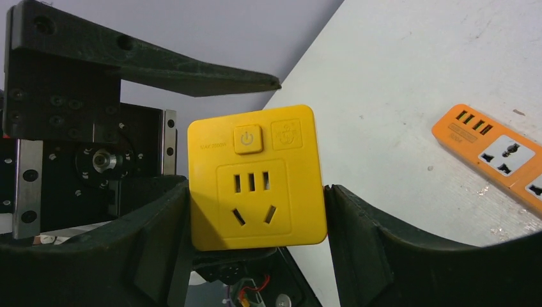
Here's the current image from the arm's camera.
**Question:** Filling the blank in 'the orange power strip is to the ___ of the yellow plug adapter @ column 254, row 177', which word makes it false, left or right?
Options: right | left
**Answer:** left

**Question:** Between the claim that the yellow plug adapter is further left than the orange power strip and the claim that the orange power strip is further left than the yellow plug adapter, which is correct, the second claim or the first claim?
Options: the second claim | the first claim
**Answer:** the first claim

**Question:** To focus on the yellow plug adapter instead of the orange power strip, should a photographer set the lens farther or nearer?
Options: farther | nearer
**Answer:** nearer

